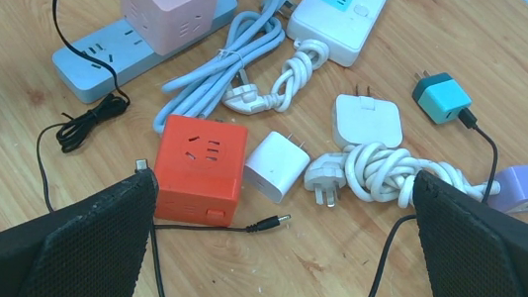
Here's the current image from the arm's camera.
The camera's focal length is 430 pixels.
Query: Suppose the blue strip got nudged directly toward the pink cube at (173, 4). Would it move to the right or left in the image?
Result: Right
Query: A puck slides from the blue strip horizontally toward the right border of the image. Will it go over the image's central vertical line?
Result: Yes
